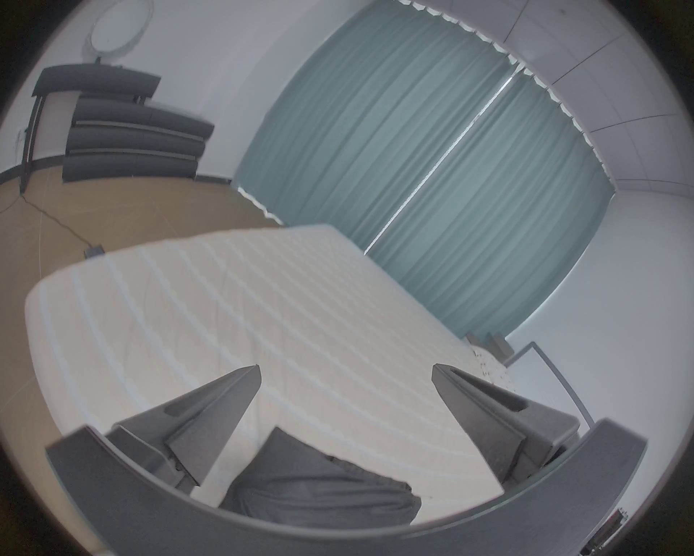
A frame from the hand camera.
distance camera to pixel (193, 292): 30.2cm
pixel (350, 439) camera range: 28.7cm
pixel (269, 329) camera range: 36.9cm
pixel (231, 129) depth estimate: 127.5cm
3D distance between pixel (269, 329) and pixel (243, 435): 20.9cm
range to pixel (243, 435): 19.4cm
